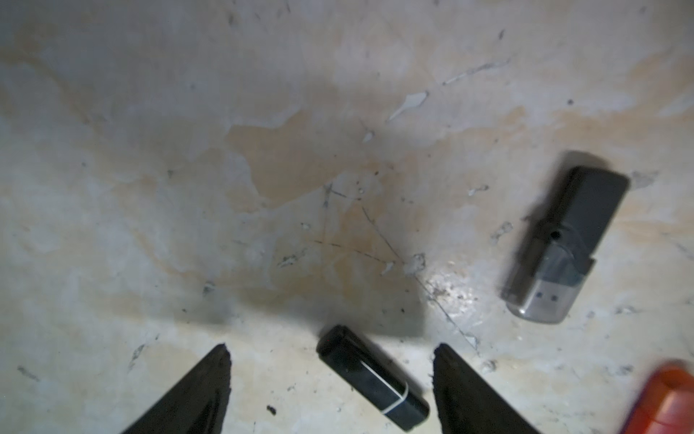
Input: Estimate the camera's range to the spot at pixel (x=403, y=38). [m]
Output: About 0.076 m
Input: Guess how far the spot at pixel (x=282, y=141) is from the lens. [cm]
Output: About 8.6 cm
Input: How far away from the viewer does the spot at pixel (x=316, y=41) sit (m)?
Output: About 0.078 m
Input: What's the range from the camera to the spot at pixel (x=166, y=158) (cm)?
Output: About 9.0 cm
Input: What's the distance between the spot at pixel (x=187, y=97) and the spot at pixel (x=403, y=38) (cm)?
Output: About 7.5 cm
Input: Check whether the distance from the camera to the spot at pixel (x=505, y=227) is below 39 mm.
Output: No
